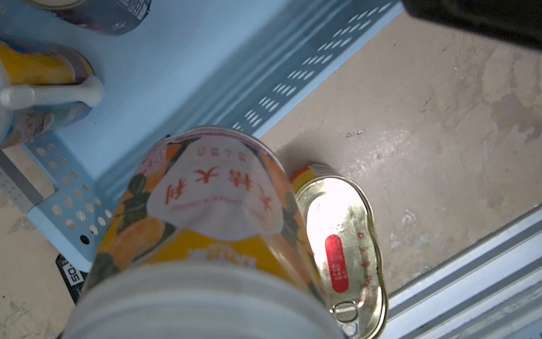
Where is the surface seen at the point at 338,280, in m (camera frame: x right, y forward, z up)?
(0.053, 0.295, -0.087)

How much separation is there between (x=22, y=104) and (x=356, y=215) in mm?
244

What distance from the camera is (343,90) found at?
0.987ft

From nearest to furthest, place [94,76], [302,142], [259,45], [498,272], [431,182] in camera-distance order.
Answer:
[94,76] → [259,45] → [302,142] → [431,182] → [498,272]

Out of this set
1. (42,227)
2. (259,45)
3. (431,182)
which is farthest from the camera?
(431,182)

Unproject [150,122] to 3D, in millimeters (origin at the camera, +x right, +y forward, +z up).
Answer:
(-110, 279, 40)

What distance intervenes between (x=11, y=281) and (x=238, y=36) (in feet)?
1.045

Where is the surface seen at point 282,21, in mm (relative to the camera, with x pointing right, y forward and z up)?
(7, 278, 117)

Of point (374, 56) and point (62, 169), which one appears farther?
point (374, 56)

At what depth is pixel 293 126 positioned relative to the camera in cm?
30.1

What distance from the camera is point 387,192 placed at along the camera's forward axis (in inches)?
12.93

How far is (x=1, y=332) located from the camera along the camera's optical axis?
1.001 feet

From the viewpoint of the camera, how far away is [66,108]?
20.8 cm

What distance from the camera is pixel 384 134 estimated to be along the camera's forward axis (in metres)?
0.315

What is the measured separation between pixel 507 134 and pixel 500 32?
29.2 centimetres

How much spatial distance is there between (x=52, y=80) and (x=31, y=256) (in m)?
0.203

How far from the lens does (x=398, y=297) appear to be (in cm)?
35.4

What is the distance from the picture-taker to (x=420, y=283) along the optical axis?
1.162 ft

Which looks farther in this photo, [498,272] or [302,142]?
[498,272]

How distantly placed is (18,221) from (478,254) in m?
0.441

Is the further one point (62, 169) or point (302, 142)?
point (302, 142)

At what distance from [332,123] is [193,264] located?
261 millimetres

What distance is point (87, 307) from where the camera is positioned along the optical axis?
2.30 inches
